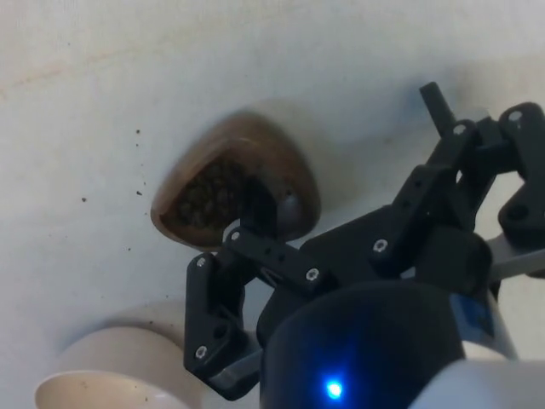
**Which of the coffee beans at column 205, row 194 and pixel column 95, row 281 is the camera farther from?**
Pixel column 95, row 281.

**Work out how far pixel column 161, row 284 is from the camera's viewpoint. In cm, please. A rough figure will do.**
36 centimetres.

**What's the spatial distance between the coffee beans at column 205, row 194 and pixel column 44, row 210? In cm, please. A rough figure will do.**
11 centimetres.

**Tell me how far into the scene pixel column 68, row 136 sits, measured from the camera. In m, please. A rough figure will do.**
0.28 metres.

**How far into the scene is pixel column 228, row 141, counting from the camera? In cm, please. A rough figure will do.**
24 centimetres.

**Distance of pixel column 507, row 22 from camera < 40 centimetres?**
Yep.

